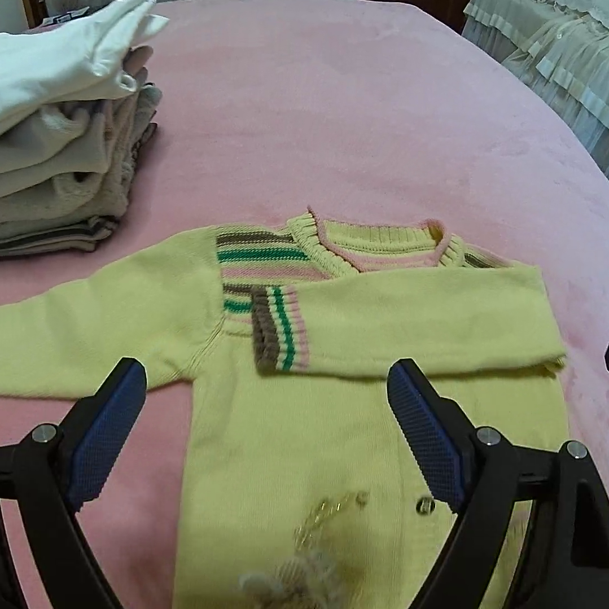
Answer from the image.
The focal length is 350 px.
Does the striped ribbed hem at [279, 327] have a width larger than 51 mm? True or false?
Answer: false
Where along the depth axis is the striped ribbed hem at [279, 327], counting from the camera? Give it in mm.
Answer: 245 mm
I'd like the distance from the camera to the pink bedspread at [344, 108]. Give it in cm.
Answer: 45.2 cm
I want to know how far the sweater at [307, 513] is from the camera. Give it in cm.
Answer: 17.4 cm
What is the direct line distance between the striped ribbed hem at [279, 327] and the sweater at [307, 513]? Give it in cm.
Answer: 13.0 cm
